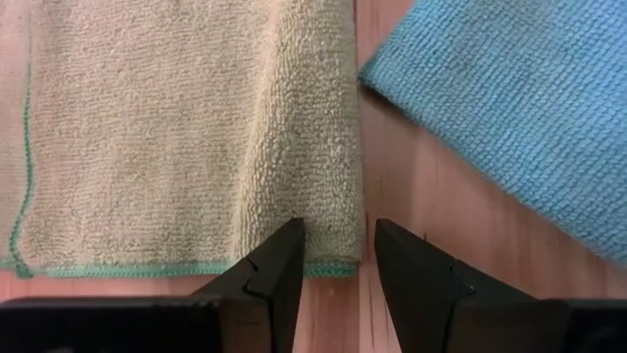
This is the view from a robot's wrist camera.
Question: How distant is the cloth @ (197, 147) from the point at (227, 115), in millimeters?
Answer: 19mm.

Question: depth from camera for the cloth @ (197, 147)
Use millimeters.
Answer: 133mm.

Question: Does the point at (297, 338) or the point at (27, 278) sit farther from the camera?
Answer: The point at (27, 278).

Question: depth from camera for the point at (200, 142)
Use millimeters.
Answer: 132mm.

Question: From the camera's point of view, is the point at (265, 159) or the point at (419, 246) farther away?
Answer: The point at (265, 159).

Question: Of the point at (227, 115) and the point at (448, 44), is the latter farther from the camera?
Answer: No.

